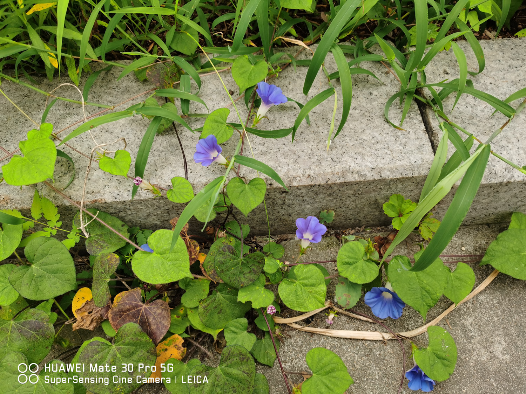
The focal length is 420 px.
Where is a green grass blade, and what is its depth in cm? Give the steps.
Pixel: (455, 210)
Edge pixels: (421, 270), (489, 145)
Span in pixels = sqrt((489 - 421)^2 + (270 - 145)^2) = 142 px
Real span ≈ 13.3 cm
Depth = focal length * real span / span in pixels = 420 * 13.3 / 142 = 39.3 cm
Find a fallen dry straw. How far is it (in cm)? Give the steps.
Pixel: (378, 334)
Edge pixels: (275, 321), (498, 272)
Span in pixels = sqrt((498 - 275)^2 + (321 - 272)^2) = 228 px
Real span ≈ 29.6 cm
Depth = focal length * real span / span in pixels = 420 * 29.6 / 228 = 54.5 cm
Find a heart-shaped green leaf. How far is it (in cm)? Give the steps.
Pixel: (45, 270)
Edge pixels: (21, 295), (66, 248)
Span in pixels = sqrt((66 - 21)^2 + (295 - 248)^2) = 65 px
Real span ≈ 7.5 cm
Depth = focal length * real span / span in pixels = 420 * 7.5 / 65 = 48.5 cm
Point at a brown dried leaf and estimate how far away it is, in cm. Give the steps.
Pixel: (140, 314)
Edge pixels: (113, 303), (169, 324)
Span in pixels = sqrt((169 - 113)^2 + (324 - 303)^2) = 60 px
Real span ≈ 7.0 cm
Depth = focal length * real span / span in pixels = 420 * 7.0 / 60 = 49.0 cm
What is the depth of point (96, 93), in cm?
58.7
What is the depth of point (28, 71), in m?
0.616
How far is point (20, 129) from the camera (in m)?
0.564
